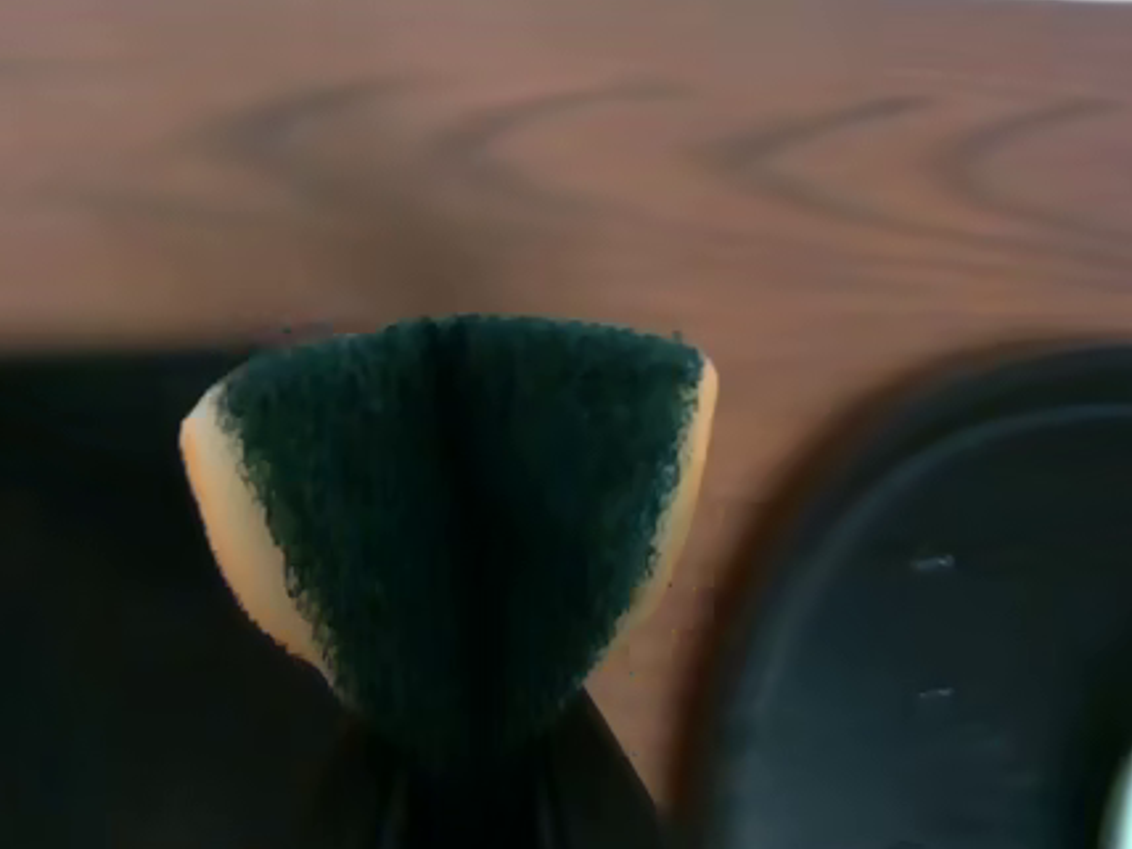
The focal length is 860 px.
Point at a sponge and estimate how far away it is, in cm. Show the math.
Pixel: (445, 464)
Edge pixels: (317, 343), (628, 623)
Size in the image = sqrt((628 - 317)**2 + (623 - 343)**2) = 418 px
Physical size ~ 3.9 cm
Depth = focal length * physical size / size in the image = 860 * 3.9 / 418 = 8.0 cm
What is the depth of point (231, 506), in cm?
8.1
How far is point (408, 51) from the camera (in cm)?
35.5
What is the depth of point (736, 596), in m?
0.273
